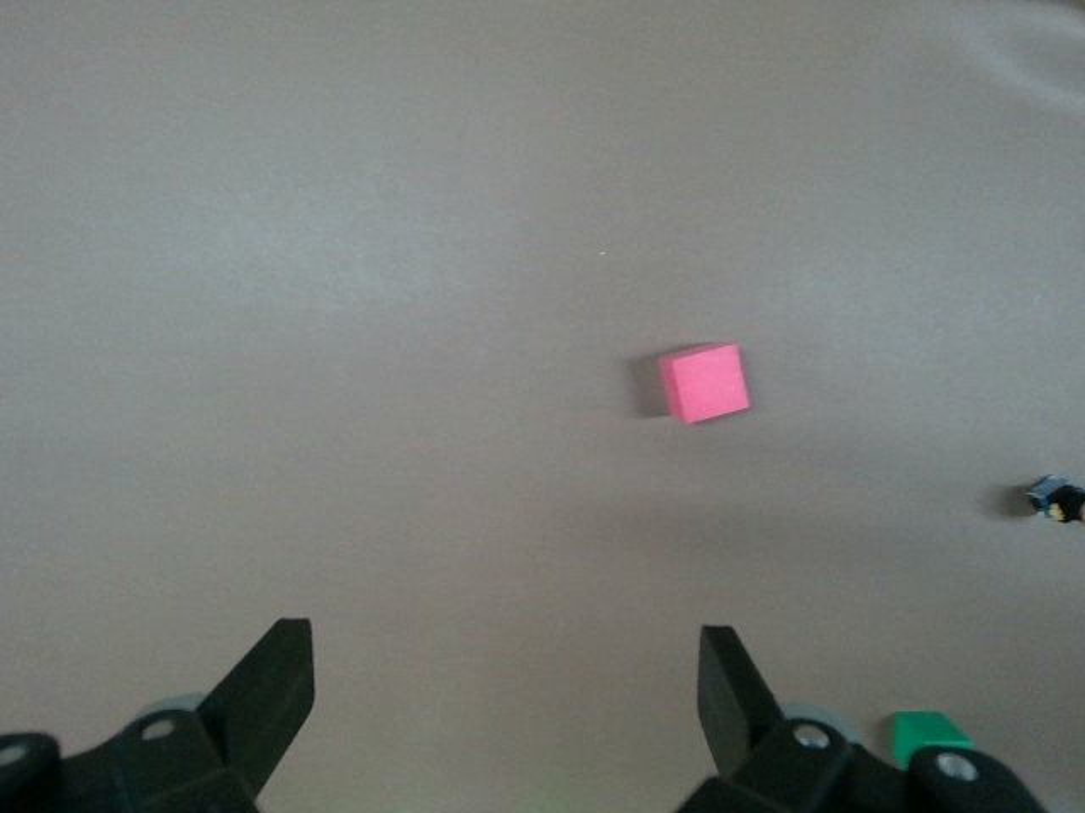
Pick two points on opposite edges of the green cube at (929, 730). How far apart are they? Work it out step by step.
True size ≈ 6.2 cm
Edge pixels: (894, 741), (954, 724)
Size in the image = √((954 − 894)² + (741 − 724)²) = 62 px
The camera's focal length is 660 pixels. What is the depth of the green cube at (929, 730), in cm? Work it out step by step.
Depth = focal length × true size / size in the image = 660 × 6.2 / 62 = 66.0 cm
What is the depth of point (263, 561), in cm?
65.2
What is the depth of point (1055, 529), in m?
0.68
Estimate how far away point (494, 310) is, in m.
0.63
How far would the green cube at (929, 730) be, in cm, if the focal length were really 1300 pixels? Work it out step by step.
Depth = focal length × true size / size in the image = 1300 × 6.2 / 62 = 130.0 cm
